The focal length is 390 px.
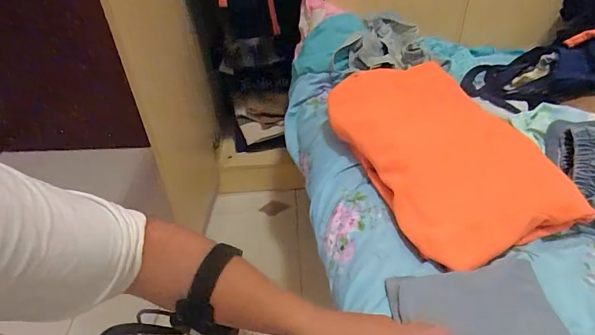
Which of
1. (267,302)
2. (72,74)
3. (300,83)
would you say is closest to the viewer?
(267,302)

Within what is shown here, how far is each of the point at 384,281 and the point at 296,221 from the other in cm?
79.9

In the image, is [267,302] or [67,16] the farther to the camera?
[67,16]

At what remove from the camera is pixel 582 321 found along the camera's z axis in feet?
1.413

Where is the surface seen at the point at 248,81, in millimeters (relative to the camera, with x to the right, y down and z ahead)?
(-166, -292, 1388)

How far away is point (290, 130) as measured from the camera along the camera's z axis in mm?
921

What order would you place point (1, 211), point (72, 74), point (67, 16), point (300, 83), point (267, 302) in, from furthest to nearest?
1. point (300, 83)
2. point (72, 74)
3. point (67, 16)
4. point (267, 302)
5. point (1, 211)

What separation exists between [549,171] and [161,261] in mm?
546

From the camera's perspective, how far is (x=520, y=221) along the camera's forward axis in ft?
1.611

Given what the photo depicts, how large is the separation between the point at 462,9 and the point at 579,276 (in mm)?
1103

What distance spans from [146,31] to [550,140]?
1.118 meters

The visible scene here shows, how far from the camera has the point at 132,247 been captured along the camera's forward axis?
34.1 cm

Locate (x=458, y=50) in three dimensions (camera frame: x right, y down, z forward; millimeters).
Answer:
(413, -296, 1004)

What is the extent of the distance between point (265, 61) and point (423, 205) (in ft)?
3.048

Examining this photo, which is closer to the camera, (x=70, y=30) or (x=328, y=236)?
(x=328, y=236)

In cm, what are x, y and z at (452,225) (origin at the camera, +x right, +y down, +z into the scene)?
(19.7, 7.5, 48.3)

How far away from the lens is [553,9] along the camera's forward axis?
1.237 meters

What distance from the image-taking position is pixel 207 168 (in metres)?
1.345

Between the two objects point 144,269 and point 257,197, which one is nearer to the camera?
point 144,269

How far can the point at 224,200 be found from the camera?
1331 millimetres

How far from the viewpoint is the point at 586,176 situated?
21.82 inches

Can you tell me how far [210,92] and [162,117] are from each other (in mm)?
179

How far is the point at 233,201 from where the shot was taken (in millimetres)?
1325
